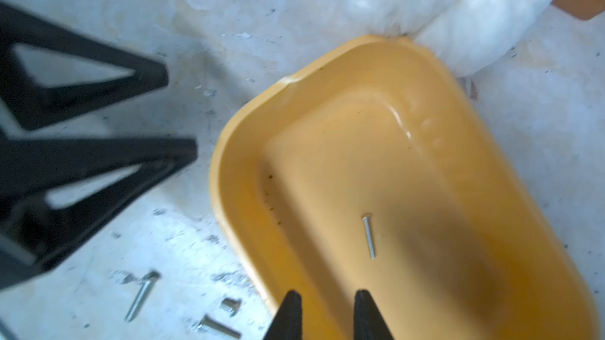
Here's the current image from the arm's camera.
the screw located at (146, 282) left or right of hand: Left
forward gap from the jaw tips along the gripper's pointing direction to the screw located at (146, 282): 2.9 inches
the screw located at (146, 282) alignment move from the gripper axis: Left by 5.2 inches; down by 3.1 inches
